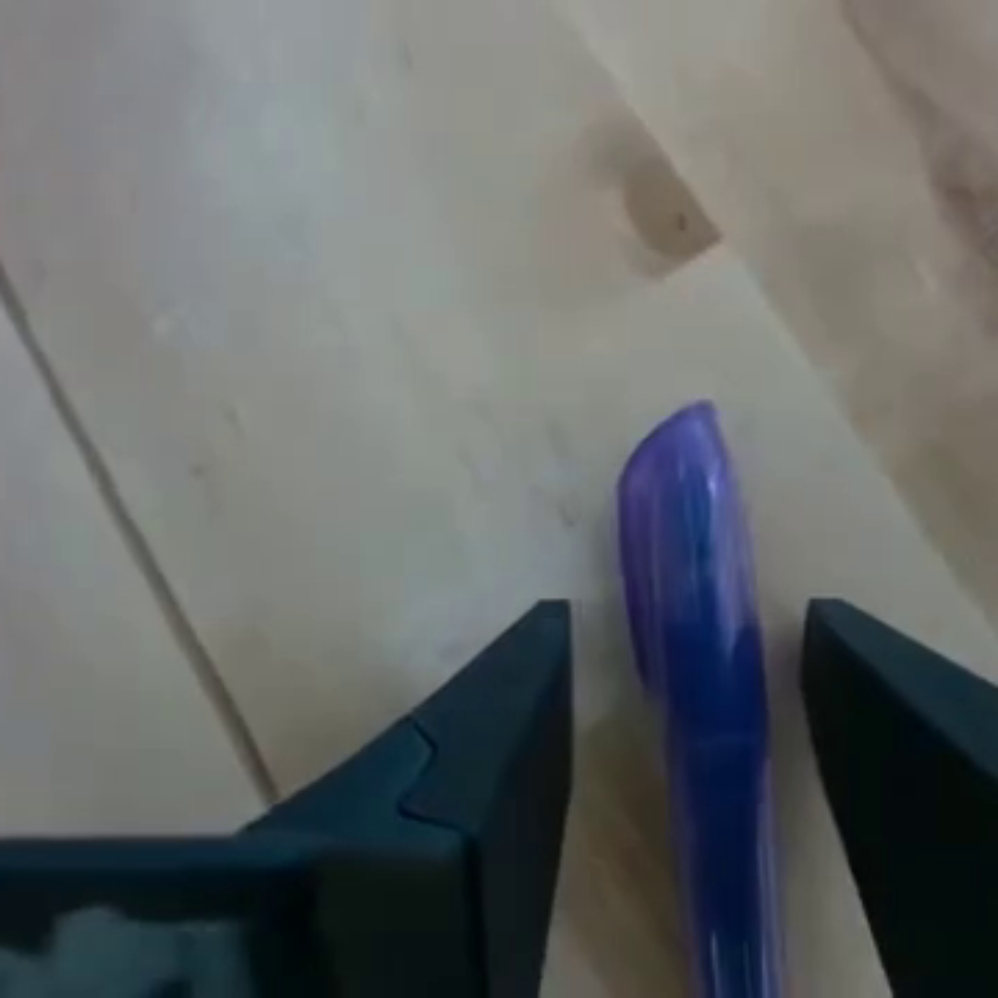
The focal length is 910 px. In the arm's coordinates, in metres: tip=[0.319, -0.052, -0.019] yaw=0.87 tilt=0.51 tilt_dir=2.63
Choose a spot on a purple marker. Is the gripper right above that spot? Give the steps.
Purple marker: at (699, 666)
Going straight down, the gripper lands at: (707, 645)
Gap right in the picture ≈ 0.000 m
Gap up in the picture ≈ -0.001 m
Picture right, in the arm's axes = (cos(yaw), sin(yaw)) = (cos(0.87), sin(0.87)) = (0.645, 0.764)
Picture up, in the arm's axes = (-sin(yaw), cos(yaw)) = (-0.764, 0.645)
Move = gap right × picture right + gap up × picture up = 0.000 × (0.645, 0.764) + (-0.001) × (-0.764, 0.645) = (0.001, -0.001) m
Target = tip + move = (0.319, -0.052) + (0.001, -0.001) = (0.320, -0.053) m
Distance to move = √(0.001² + (-0.001)²) = 0.001 m
Lined up (within 0.02 m)? 0.001 < 0.02, so yes
